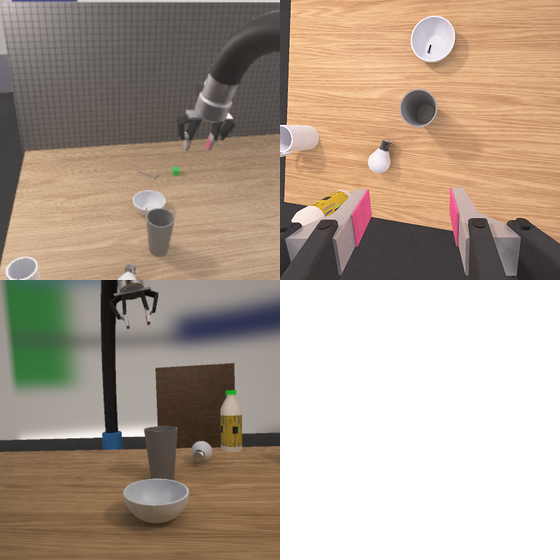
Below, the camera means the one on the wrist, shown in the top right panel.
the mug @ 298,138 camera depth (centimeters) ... 43.0
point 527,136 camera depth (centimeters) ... 40.4
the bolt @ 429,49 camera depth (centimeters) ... 42.3
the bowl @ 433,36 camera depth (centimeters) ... 42.5
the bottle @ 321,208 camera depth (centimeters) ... 38.4
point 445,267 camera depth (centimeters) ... 117.3
